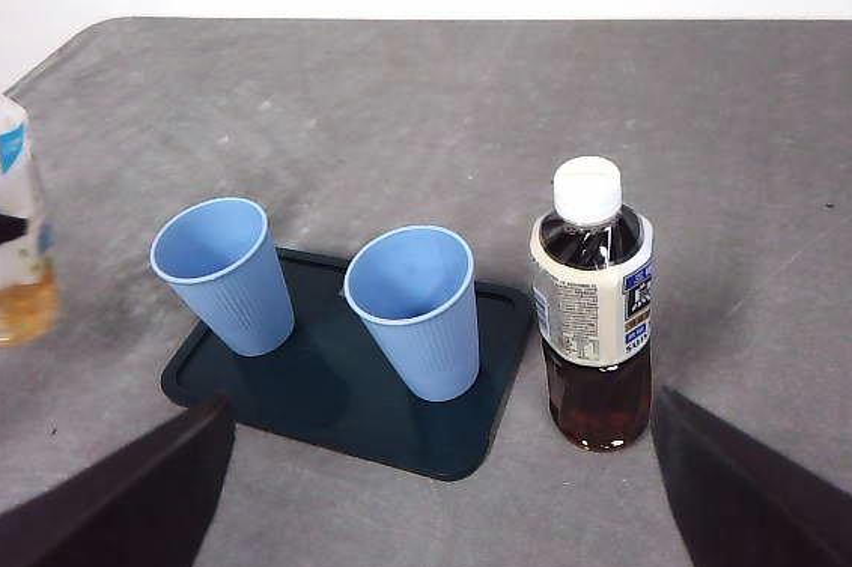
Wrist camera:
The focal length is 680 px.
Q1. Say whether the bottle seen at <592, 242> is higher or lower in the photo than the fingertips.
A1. Higher.

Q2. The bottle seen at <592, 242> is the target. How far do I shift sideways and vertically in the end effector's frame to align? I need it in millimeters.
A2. Right: 70 millimeters, down: 40 millimeters.

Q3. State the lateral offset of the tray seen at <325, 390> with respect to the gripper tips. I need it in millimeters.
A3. Left: 85 millimeters.

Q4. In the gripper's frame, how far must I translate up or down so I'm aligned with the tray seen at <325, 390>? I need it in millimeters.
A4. Down: 203 millimeters.

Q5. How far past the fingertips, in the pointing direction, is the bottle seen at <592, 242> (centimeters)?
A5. About 19.3 centimeters.

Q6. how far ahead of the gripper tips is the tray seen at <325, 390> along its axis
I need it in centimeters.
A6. About 32.0 centimeters.

